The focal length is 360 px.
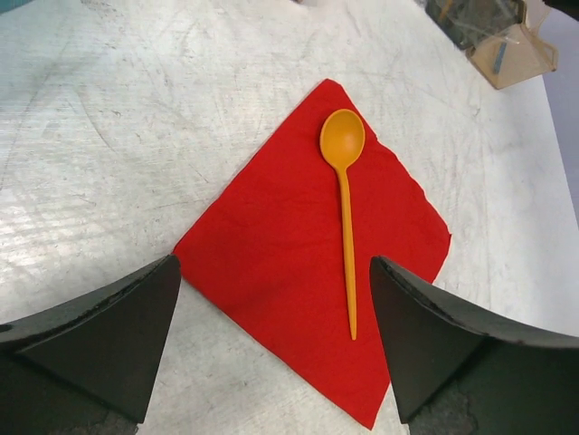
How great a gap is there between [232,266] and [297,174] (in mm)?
85

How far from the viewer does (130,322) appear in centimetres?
10.2

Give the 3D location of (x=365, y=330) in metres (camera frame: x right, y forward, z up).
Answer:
(0.061, 0.280, -0.086)

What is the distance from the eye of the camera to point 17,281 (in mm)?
169

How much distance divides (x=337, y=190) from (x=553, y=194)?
41.9 centimetres

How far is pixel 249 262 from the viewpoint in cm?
23.4

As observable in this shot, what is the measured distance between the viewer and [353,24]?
0.322 metres

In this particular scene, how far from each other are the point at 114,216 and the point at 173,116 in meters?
0.071

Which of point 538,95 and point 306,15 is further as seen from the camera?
point 538,95

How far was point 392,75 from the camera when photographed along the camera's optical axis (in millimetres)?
343

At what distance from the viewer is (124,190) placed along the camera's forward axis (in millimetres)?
201

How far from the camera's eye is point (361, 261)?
0.942 feet

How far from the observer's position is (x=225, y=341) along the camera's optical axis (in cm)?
22.2

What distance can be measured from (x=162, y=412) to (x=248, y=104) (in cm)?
20.1

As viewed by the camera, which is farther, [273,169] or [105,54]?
[273,169]

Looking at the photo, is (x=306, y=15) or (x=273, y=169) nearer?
(x=273, y=169)

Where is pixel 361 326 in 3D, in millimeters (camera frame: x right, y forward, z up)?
(58, 279, -82)

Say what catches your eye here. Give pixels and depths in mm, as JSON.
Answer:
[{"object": "spoon", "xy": [346, 227], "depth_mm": 276}, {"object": "napkin", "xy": [271, 245], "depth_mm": 246}]
